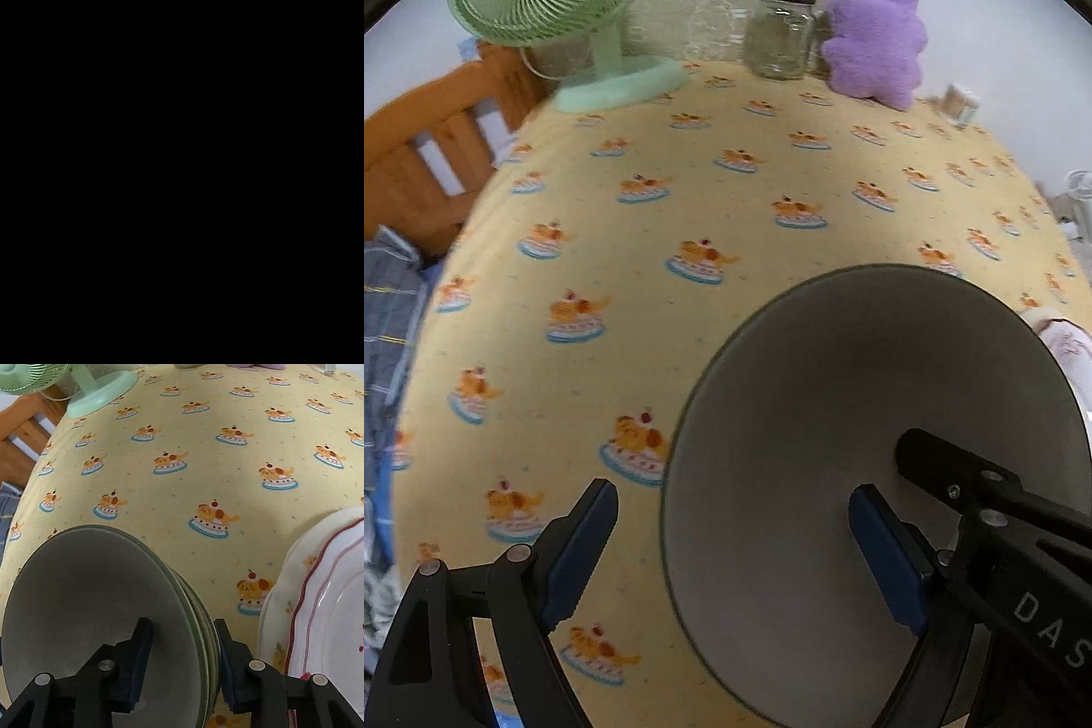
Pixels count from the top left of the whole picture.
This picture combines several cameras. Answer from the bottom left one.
the yellow tablecloth at column 200, row 455 depth from viewpoint ... 219 mm
closest to lens, the cream plate at column 297, row 578 or the spot at pixel column 41, row 501 ... The cream plate at column 297, row 578
depth at the spot at pixel column 288, row 656 ... 93 mm
distance camera to the spot at pixel column 124, row 404 ... 307 mm
the spot at pixel column 64, row 575 depth value ... 106 mm
the spot at pixel column 0, row 605 ↔ the cream plate at column 297, row 578 distance ... 365 mm
farther of the spot at pixel column 0, row 605 and the spot at pixel column 278, row 703 ... The spot at pixel column 0, row 605
measured depth of the spot at pixel column 10, row 669 ... 81 mm
